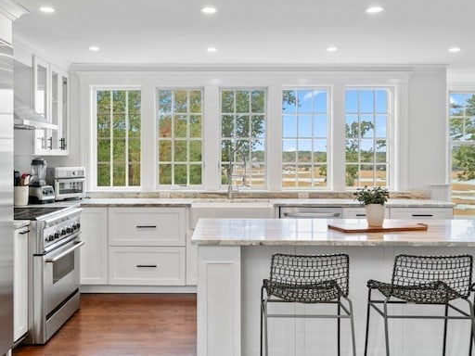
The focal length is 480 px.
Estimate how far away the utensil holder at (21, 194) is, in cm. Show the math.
Endpoints: (21, 185), (21, 206)
Real size ~ 18.7 cm
Size in pixels = 206 - 185 = 21 px
Depth = focal length * real size / size in pixels = 480 * 18.7 / 21 = 427.4 cm
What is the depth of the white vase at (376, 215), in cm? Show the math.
Endpoints: (374, 203), (374, 228)
Real size ~ 16.4 cm
Size in pixels = 228 - 203 = 25 px
Depth = focal length * real size / size in pixels = 480 * 16.4 / 25 = 314.9 cm
